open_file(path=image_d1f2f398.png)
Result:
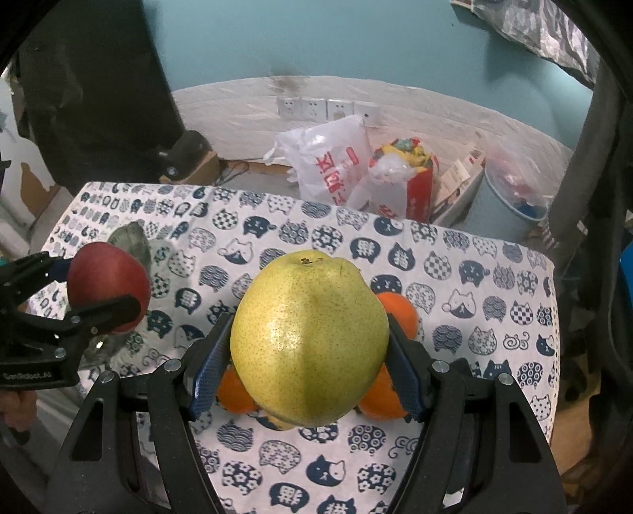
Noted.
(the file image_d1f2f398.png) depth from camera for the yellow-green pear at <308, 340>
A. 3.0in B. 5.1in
A. 3.0in
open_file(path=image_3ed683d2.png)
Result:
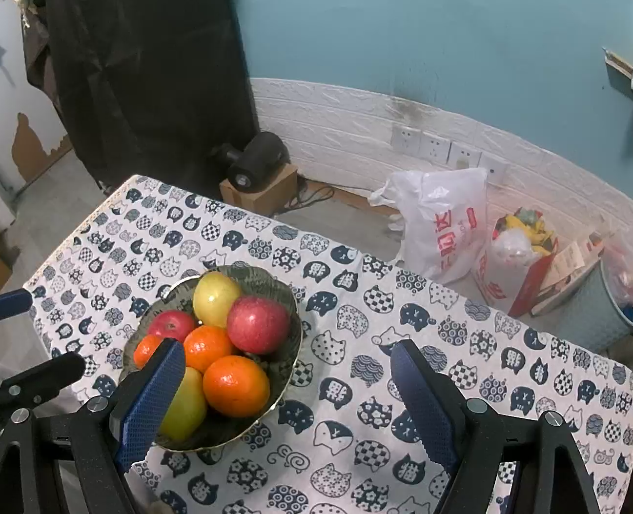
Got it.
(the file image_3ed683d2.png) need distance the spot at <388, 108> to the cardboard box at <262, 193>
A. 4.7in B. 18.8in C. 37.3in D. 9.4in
B. 18.8in
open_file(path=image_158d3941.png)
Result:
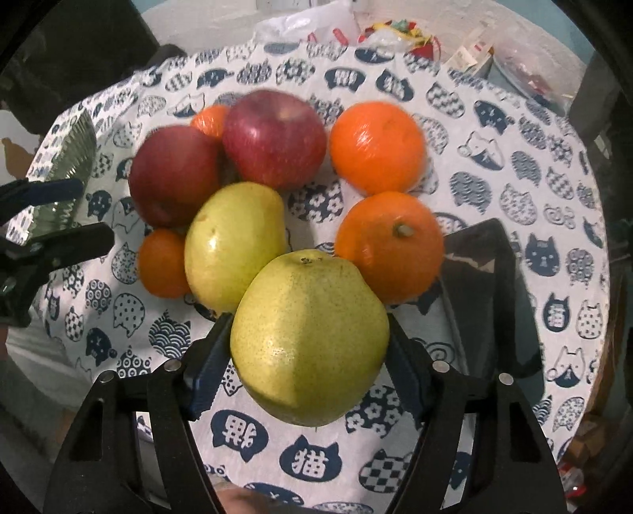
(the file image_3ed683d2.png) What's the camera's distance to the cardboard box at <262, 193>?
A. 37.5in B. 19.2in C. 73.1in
A. 37.5in
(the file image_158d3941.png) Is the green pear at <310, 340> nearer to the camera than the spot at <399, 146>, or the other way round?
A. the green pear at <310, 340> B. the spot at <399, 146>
A. the green pear at <310, 340>
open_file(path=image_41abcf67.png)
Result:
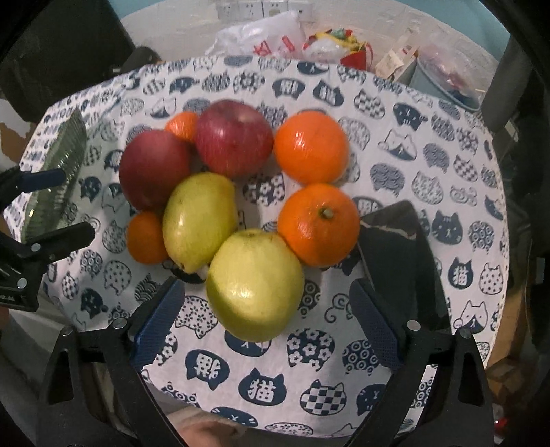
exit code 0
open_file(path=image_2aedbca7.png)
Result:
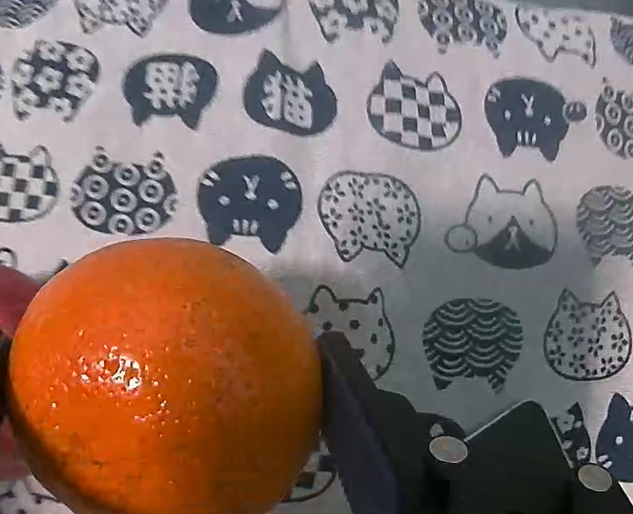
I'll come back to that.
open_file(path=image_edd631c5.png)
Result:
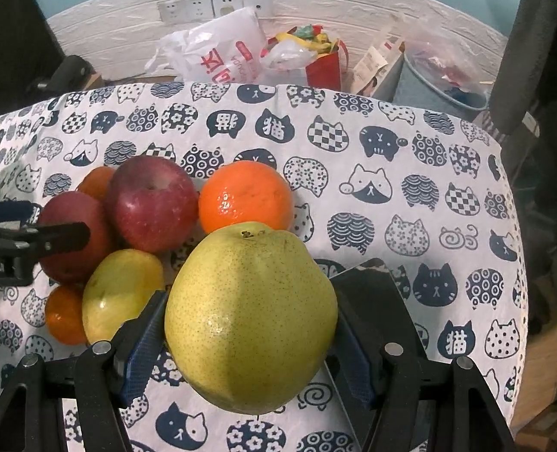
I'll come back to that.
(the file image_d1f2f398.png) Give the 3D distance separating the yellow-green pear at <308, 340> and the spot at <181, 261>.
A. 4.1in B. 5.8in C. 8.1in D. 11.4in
D. 11.4in
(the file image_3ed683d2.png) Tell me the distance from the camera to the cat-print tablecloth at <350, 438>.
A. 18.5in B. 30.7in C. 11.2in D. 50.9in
C. 11.2in
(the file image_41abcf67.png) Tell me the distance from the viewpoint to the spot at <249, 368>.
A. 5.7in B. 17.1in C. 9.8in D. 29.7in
A. 5.7in
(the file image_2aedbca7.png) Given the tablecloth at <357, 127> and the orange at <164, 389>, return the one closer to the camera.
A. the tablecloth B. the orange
B. the orange
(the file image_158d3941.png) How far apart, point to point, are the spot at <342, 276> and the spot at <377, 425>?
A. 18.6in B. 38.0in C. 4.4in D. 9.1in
C. 4.4in
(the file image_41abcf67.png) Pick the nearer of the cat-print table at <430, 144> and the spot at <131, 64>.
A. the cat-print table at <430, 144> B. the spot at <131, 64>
A. the cat-print table at <430, 144>
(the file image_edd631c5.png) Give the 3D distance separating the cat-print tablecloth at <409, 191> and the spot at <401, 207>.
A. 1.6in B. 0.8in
B. 0.8in
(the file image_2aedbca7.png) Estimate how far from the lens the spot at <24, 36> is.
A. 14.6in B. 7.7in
B. 7.7in
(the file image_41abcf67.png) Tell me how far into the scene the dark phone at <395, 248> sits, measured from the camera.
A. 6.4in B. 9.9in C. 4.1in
A. 6.4in
